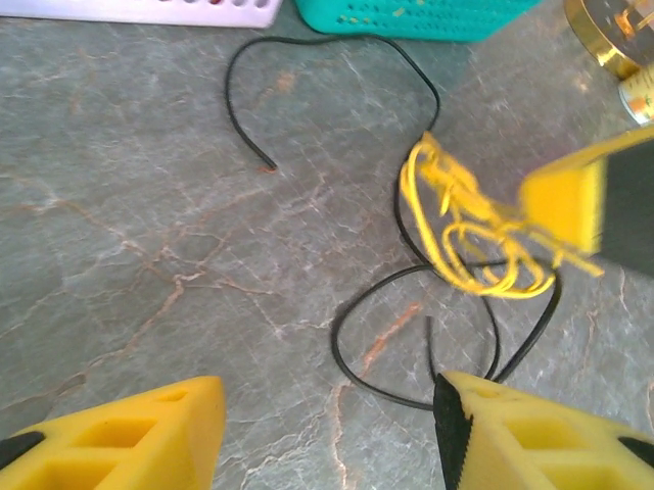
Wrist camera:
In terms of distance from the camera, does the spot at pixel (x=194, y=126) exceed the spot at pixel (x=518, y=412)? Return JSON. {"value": true}
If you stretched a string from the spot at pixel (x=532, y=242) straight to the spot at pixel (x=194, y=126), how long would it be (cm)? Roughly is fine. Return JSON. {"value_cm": 25}
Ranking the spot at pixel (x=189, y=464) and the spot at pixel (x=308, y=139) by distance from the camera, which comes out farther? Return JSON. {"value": "spot at pixel (x=308, y=139)"}
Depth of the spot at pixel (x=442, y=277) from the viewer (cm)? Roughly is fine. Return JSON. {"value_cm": 25}
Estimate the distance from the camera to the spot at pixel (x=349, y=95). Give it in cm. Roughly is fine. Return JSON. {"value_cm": 28}
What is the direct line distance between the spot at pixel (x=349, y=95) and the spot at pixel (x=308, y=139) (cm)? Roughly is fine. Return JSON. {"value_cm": 6}
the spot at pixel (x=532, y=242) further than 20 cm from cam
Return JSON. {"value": true}
